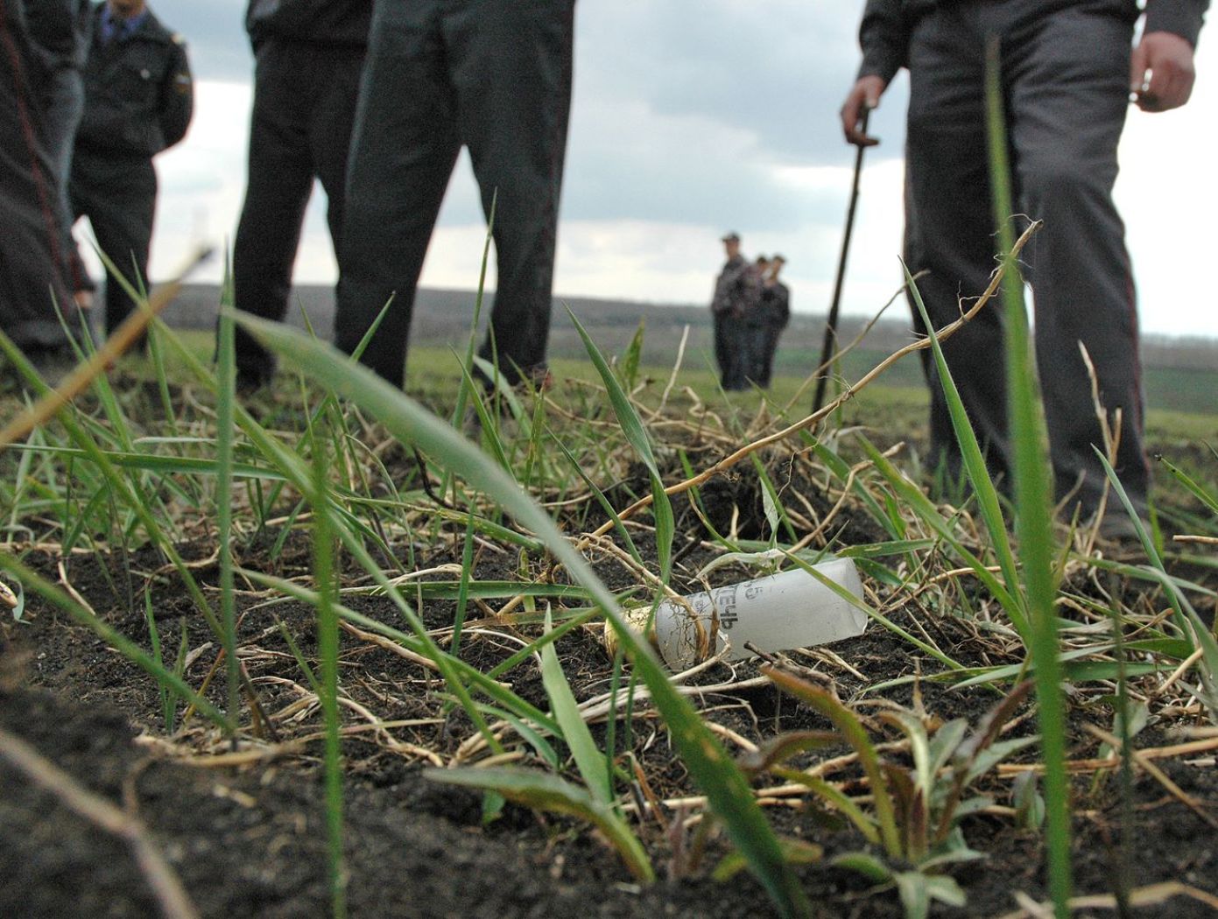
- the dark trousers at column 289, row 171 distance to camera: 14.4 feet.
